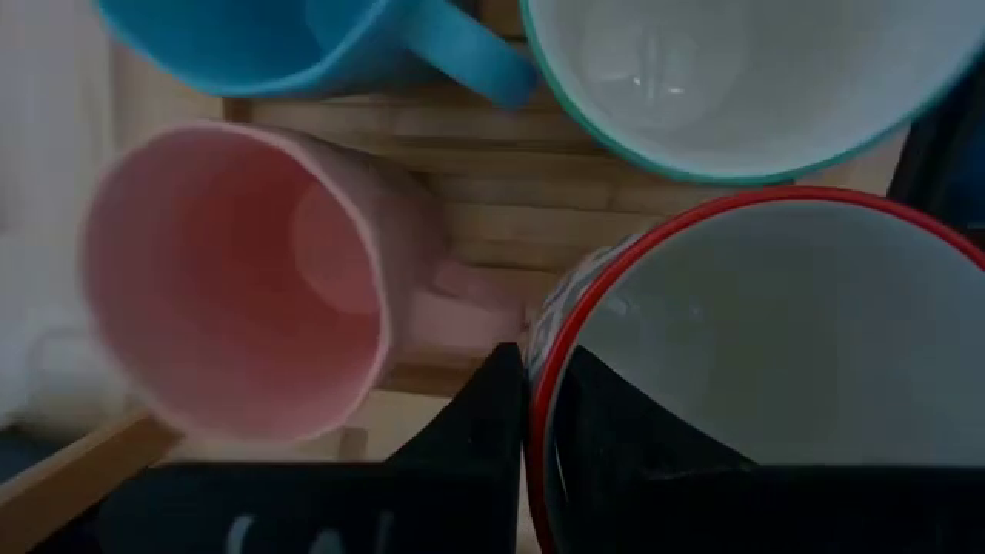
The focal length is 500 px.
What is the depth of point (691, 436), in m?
0.066
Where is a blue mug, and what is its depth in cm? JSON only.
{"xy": [248, 48], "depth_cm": 15.2}
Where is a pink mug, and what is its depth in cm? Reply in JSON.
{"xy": [271, 274], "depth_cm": 19.4}
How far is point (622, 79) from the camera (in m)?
0.191
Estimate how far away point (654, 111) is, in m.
0.191
